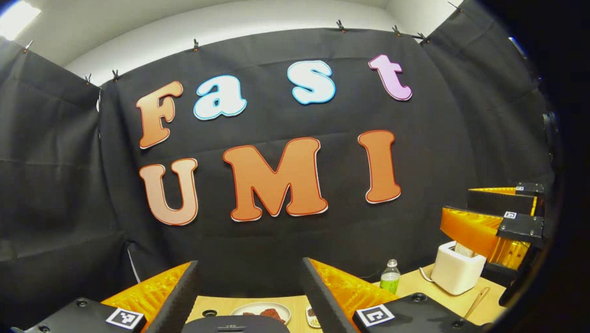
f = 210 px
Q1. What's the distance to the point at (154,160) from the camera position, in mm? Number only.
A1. 781

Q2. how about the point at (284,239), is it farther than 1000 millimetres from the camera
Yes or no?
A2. No

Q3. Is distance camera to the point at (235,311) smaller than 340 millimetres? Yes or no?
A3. No

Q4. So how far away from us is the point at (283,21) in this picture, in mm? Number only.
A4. 929

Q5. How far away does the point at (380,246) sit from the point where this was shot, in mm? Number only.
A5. 737

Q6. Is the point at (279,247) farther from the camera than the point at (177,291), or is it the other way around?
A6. point at (279,247)

